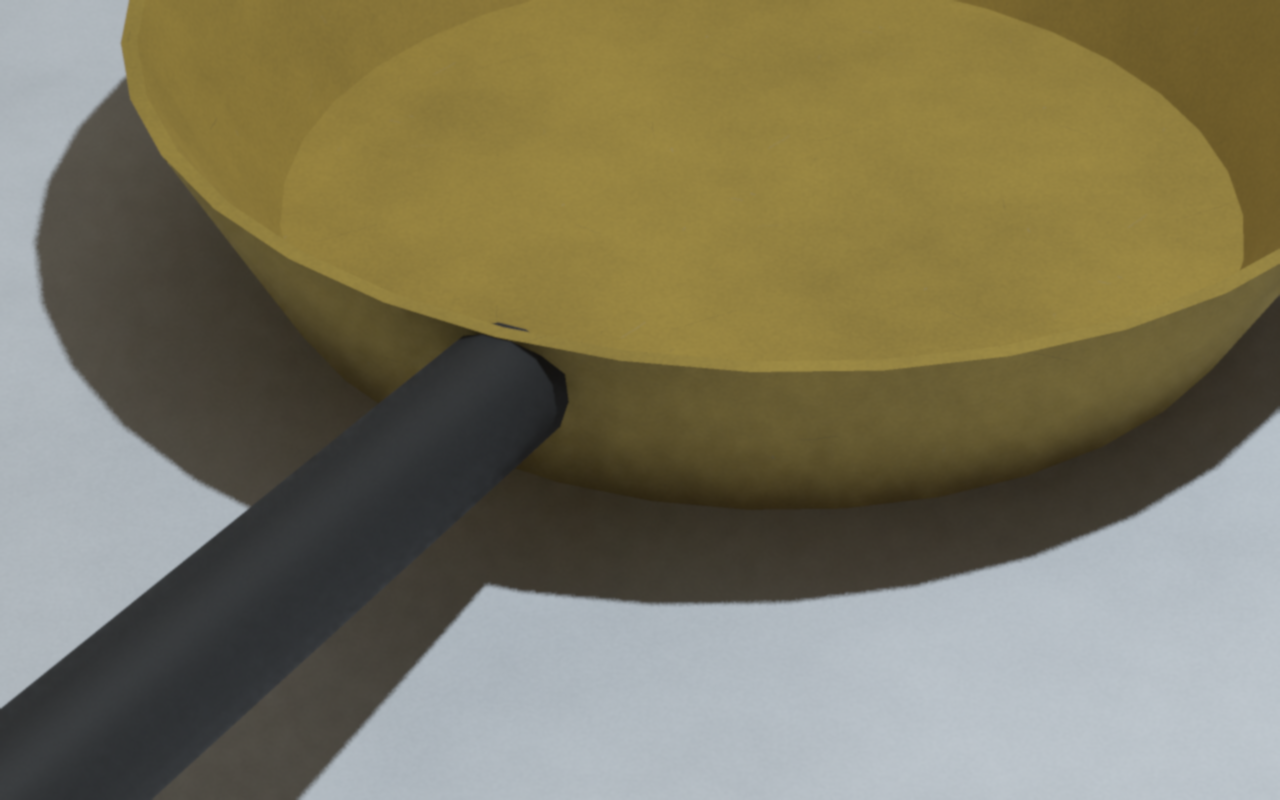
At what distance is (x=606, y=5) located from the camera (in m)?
0.712

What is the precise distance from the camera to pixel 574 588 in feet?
1.815

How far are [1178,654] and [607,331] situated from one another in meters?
0.128

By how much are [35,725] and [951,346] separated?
0.237 meters

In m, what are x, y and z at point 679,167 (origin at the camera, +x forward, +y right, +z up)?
(0.657, 0.008, 0.046)

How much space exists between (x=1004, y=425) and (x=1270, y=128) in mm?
126

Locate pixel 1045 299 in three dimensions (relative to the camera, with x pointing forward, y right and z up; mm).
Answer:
(619, 75, 19)

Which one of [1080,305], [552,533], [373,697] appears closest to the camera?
[373,697]

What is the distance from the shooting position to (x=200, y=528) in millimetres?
566

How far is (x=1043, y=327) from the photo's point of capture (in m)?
0.612

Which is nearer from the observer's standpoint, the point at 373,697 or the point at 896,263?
the point at 373,697

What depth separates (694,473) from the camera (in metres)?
0.561

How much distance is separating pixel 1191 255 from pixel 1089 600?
0.344 feet

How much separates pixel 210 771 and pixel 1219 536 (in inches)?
6.92

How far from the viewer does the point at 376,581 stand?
0.483 meters

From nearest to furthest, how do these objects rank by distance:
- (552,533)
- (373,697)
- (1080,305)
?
(373,697) → (552,533) → (1080,305)

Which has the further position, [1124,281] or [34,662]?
[1124,281]

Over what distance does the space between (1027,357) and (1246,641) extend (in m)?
0.060

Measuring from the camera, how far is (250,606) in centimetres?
45.3

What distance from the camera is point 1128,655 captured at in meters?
0.540

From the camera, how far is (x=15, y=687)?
53.1 cm

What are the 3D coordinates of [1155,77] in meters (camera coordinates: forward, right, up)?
(0.685, 0.106, 0.066)

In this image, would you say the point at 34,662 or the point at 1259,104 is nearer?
the point at 34,662
